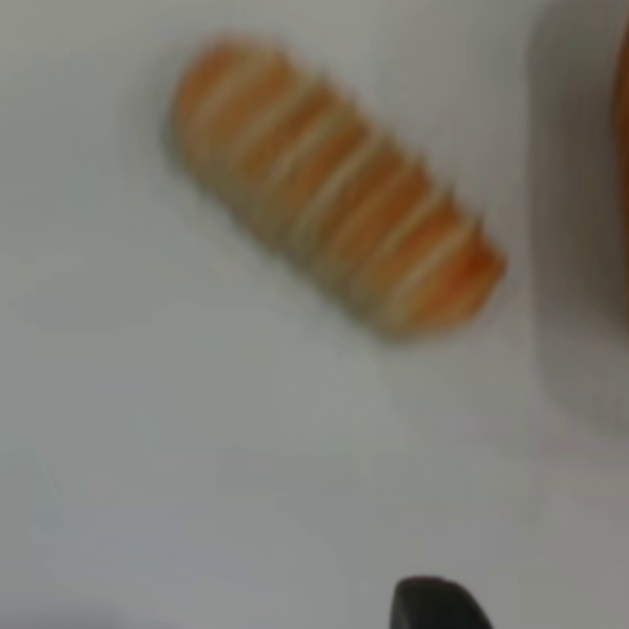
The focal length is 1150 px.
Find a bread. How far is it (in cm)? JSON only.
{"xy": [335, 186], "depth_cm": 43.0}
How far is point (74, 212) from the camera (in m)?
0.459
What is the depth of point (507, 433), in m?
0.456
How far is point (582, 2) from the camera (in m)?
0.503
